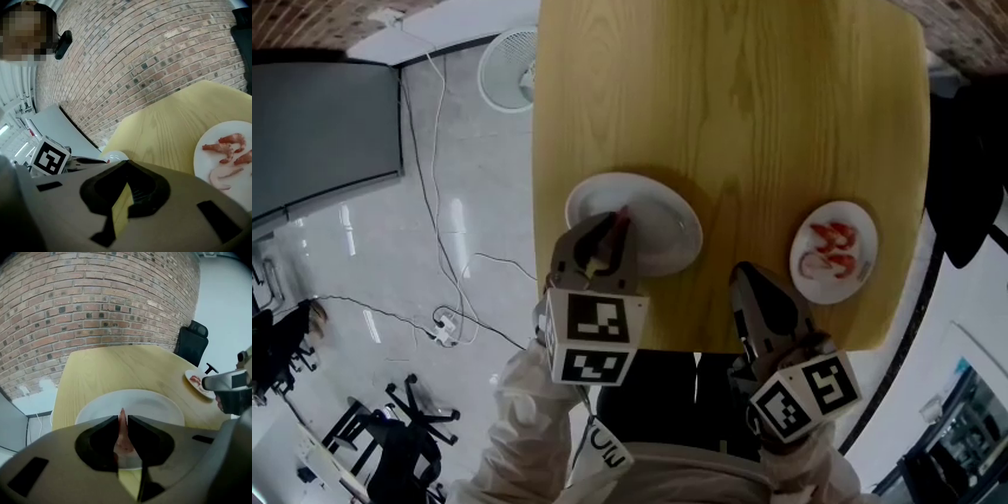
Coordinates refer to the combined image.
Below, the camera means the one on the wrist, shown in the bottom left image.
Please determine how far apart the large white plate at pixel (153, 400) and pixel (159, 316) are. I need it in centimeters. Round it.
Around 87 centimeters, point to point.
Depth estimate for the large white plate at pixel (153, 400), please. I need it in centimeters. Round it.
Maybe 14 centimeters.
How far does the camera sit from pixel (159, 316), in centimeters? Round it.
Depth: 60 centimeters.
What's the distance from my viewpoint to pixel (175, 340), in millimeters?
The camera is 941 millimeters from pixel (175, 340).
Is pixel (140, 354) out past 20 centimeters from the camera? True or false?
True.
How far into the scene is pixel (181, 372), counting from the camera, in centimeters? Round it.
About 27 centimeters from the camera.
